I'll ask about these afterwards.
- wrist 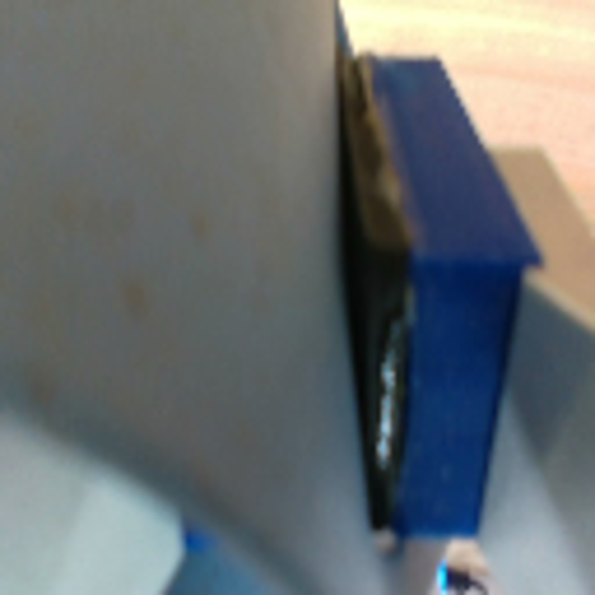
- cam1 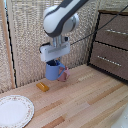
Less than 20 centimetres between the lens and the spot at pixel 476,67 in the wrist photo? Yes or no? no
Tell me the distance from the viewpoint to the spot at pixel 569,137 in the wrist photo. 32.5 centimetres
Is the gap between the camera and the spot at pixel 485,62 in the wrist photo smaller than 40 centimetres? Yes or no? yes
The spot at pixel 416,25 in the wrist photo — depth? 29.0 centimetres
